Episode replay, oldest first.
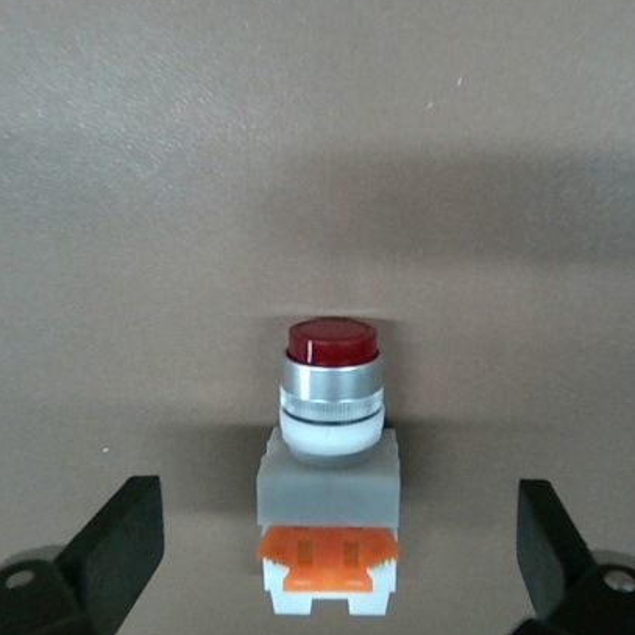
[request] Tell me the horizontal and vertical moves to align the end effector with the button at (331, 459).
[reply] left: 0.2cm / up: 1.7cm
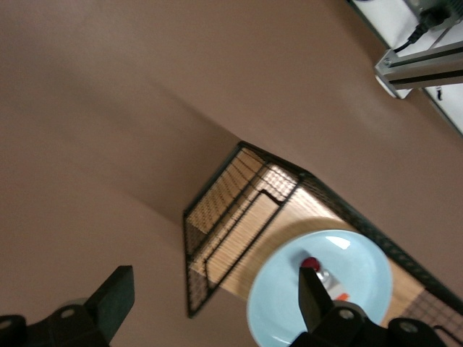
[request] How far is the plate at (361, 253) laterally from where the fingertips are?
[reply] right: 16.7cm
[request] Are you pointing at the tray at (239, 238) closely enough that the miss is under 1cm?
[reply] no
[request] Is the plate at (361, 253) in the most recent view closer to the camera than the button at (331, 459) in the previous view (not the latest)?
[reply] no
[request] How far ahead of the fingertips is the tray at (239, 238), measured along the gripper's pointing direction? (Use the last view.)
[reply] roughly 15.6cm
